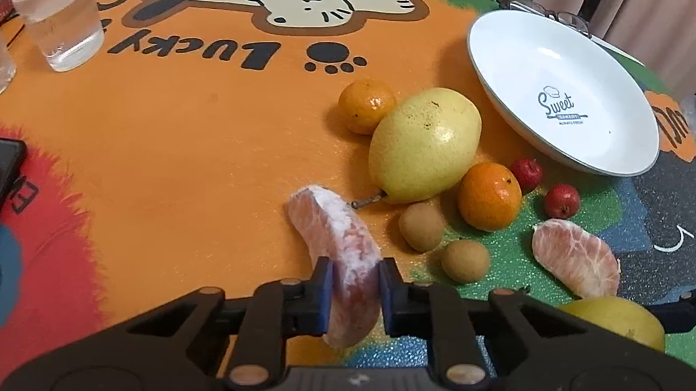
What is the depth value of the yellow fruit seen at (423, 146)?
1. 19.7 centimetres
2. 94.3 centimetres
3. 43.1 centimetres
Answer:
1.
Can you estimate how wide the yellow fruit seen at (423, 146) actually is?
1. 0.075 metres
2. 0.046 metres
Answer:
1.
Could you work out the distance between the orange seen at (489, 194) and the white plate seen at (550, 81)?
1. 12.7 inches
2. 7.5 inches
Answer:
2.
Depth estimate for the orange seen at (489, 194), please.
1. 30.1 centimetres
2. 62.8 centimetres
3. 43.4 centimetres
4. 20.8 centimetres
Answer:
4.
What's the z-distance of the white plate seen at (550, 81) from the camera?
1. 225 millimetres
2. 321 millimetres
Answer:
2.
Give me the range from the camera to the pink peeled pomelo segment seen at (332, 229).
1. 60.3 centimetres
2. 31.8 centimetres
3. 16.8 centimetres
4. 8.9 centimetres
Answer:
3.
